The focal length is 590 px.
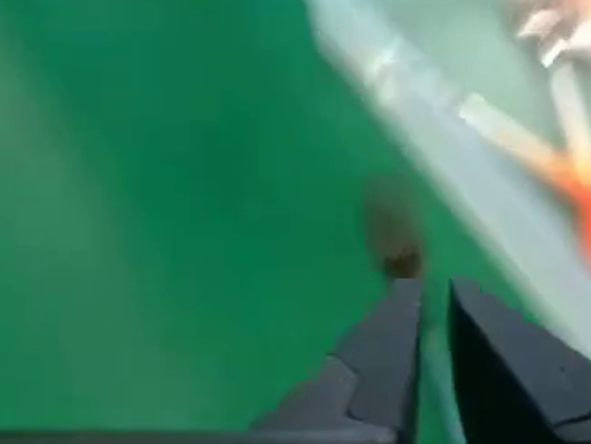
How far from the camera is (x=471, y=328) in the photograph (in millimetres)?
84

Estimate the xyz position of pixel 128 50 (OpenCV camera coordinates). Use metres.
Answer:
(-0.086, -0.091, 0.327)

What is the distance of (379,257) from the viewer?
0.27 m

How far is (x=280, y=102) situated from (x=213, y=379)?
0.14 metres

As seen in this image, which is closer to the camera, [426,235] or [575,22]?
[426,235]

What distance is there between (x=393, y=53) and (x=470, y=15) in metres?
0.11

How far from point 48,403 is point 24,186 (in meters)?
0.10

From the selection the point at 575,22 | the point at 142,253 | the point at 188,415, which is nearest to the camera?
the point at 188,415

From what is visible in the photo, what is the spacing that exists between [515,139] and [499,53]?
0.06 m

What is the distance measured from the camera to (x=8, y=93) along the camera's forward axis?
31.9cm

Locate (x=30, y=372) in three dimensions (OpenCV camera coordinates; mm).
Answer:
(-106, 61, 261)

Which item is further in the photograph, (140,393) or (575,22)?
(575,22)

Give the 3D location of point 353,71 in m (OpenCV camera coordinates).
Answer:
(0.031, -0.078, 0.305)

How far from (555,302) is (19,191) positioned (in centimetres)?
24.8

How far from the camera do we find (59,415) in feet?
0.83

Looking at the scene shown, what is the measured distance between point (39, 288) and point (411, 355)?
0.774 ft

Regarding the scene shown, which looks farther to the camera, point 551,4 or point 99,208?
point 551,4

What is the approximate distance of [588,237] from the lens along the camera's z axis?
263 millimetres

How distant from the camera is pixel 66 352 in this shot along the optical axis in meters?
0.26

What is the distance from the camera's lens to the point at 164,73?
0.32 meters

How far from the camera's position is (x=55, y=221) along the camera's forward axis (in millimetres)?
288

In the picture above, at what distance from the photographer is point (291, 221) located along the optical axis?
0.923 ft

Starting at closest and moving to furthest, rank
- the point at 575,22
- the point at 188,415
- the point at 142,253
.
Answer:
the point at 188,415
the point at 142,253
the point at 575,22
